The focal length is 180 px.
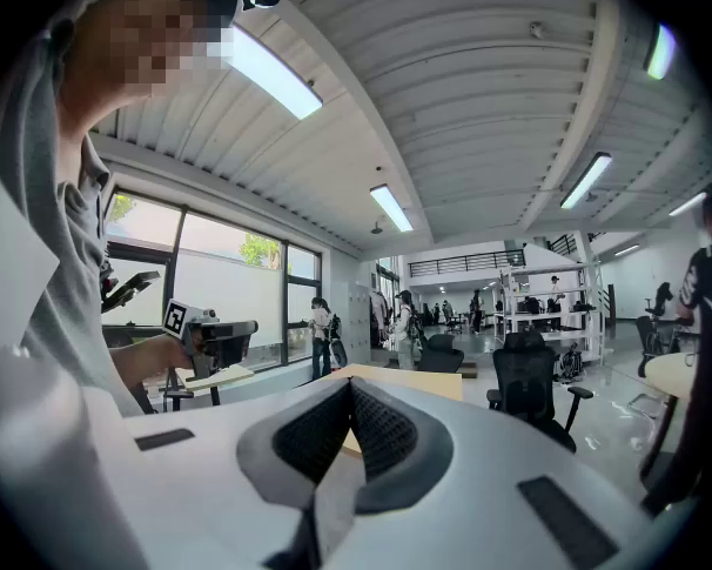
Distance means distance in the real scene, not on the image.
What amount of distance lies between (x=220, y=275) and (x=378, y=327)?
362.8 centimetres

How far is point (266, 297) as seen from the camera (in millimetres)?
2666

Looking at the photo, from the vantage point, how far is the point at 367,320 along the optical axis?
3845 mm

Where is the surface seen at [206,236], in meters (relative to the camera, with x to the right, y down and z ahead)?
(-2.009, -0.667, 1.931)

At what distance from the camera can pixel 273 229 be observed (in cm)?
259.0

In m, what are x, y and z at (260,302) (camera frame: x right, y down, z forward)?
(-1.496, 0.270, 2.566)

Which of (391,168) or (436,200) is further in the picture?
(436,200)

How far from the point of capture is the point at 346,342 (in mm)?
3313

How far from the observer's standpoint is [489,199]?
7.385ft

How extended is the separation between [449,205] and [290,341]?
139.26 inches

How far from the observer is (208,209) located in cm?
180.7

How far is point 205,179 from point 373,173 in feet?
6.507

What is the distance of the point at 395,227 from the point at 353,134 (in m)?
2.151

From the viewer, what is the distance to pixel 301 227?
2.835 m

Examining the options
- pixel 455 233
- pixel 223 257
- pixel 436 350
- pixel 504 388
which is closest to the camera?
pixel 504 388

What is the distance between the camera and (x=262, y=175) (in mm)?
1793

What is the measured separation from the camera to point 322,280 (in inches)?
145.93

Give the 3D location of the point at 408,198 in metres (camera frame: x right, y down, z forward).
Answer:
(0.767, -1.277, 2.422)

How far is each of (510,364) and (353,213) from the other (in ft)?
9.263

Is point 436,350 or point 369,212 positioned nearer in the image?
point 436,350

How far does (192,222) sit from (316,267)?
2.386 metres

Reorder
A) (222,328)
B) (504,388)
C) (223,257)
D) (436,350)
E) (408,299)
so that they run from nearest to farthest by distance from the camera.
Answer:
(222,328)
(504,388)
(436,350)
(223,257)
(408,299)

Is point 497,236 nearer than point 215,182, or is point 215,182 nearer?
point 215,182
